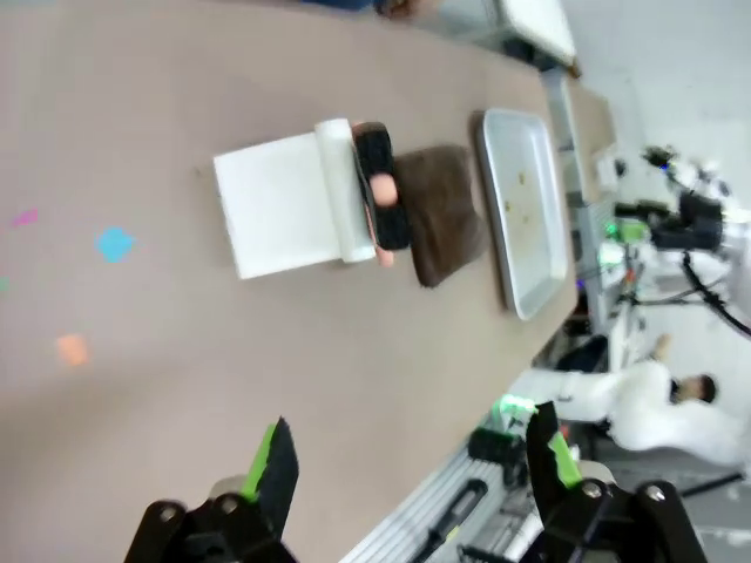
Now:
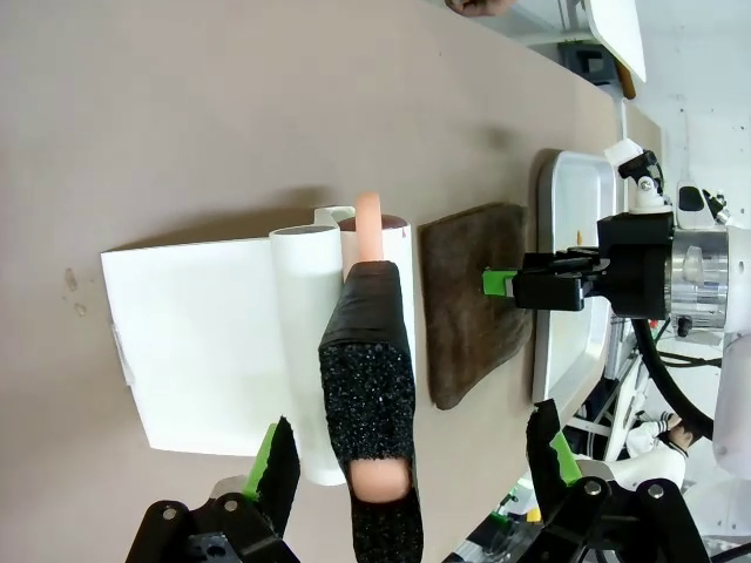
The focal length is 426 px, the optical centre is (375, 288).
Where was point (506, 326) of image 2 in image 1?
[467, 232]
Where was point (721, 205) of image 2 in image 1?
[669, 155]
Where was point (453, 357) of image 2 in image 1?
[430, 247]
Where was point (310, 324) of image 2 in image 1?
[341, 162]
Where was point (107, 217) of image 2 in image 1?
[216, 140]
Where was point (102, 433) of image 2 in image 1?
[214, 268]
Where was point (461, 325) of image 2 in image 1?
[431, 226]
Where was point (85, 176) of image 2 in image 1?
[203, 118]
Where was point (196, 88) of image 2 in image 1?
[254, 76]
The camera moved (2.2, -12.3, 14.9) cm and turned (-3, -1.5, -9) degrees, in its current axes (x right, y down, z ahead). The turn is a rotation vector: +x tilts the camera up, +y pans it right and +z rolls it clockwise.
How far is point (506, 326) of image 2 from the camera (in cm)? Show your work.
In image 1: (467, 232)
Lens distortion: small
Corrected for the turn = (467, 232) rotated by (3, 1.5, 9) degrees = (489, 225)
Disparity in y = 225 - 326 = -101 px
Pixels from centre = 225 - 288 = -63 px
Depth = (focal length * move down - pixels from centre * move ahead) / disparity = (426 * (-12.3) - (-63) * 14.9) / (-101) = (-5239.8 - (-938.7)) / (-101) = -4301.1 / (-101) = 42.6 cm
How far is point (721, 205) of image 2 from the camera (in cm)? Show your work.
In image 1: (669, 155)
Lens distortion: too large to triangulate
Estimated depth ≈ 142.1 cm
